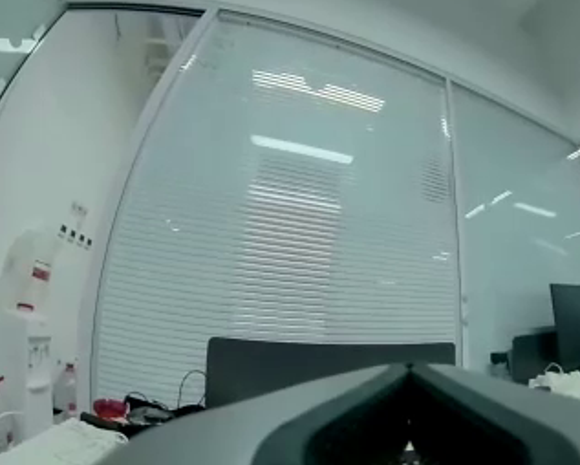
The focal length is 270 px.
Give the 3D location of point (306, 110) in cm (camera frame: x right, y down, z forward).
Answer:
(4.4, -48.5, 108.1)

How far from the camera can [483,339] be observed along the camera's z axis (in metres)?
0.822

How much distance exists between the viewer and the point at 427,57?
47.83 inches

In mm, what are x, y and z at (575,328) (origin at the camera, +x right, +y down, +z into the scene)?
(1079, 409, 657)

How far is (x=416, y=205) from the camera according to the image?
985 millimetres

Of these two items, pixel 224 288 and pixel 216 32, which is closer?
pixel 224 288

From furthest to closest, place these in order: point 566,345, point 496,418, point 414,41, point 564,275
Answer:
point 414,41, point 564,275, point 566,345, point 496,418

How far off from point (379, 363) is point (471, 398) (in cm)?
81.9

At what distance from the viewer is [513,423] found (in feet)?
0.151

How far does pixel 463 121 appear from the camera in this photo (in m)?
1.133

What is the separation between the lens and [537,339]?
2.566 feet

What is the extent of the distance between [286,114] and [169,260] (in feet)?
2.173

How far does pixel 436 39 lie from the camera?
1.289 metres

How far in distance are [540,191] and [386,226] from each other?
0.992 m

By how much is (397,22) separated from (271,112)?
3.315ft

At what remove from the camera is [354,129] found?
107.4 centimetres

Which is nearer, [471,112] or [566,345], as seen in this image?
[566,345]

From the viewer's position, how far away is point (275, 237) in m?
0.917

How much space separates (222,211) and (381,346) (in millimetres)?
660

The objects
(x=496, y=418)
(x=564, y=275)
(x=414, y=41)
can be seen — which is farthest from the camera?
(x=414, y=41)

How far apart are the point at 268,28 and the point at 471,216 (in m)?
1.305

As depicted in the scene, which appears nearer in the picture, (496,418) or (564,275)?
(496,418)

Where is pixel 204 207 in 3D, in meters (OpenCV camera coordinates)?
(-0.276, -0.077, 0.935)
